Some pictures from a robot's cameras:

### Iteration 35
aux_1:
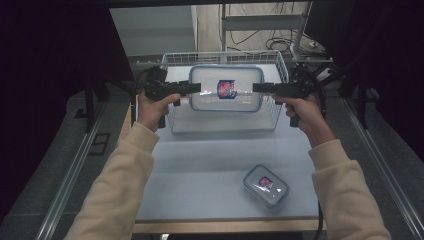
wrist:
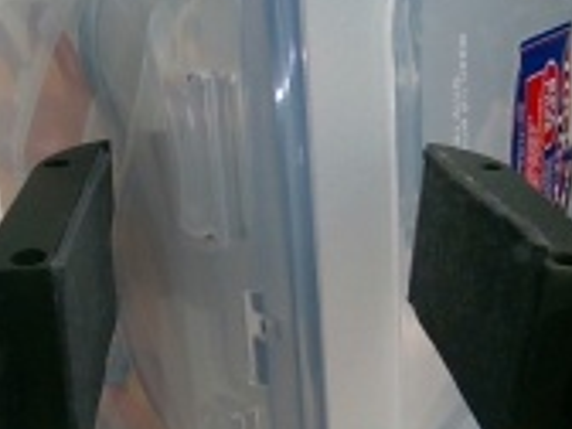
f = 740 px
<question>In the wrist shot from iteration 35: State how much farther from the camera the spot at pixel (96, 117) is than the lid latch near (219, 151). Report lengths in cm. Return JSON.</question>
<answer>{"answer_cm": 2.8}</answer>
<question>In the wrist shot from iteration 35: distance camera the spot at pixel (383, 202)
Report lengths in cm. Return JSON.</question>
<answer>{"answer_cm": 14.9}</answer>

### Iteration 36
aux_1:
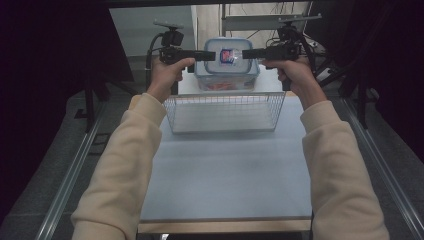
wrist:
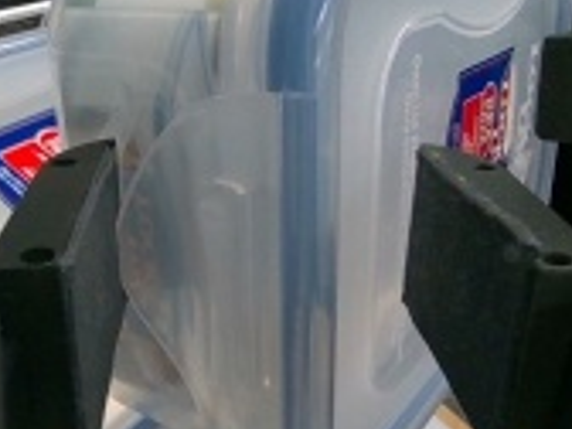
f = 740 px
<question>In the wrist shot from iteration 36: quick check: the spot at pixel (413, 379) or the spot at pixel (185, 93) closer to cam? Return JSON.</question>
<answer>{"answer": "spot at pixel (185, 93)"}</answer>
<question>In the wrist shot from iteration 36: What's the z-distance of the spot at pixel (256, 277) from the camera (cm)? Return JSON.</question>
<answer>{"answer_cm": 11.1}</answer>
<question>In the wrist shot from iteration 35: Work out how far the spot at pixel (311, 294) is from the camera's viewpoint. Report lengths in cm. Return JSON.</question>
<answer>{"answer_cm": 11.2}</answer>
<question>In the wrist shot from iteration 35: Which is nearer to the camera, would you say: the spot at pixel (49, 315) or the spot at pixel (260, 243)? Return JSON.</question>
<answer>{"answer": "spot at pixel (49, 315)"}</answer>
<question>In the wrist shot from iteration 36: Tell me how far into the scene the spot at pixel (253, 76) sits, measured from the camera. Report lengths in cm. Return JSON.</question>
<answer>{"answer_cm": 9.9}</answer>
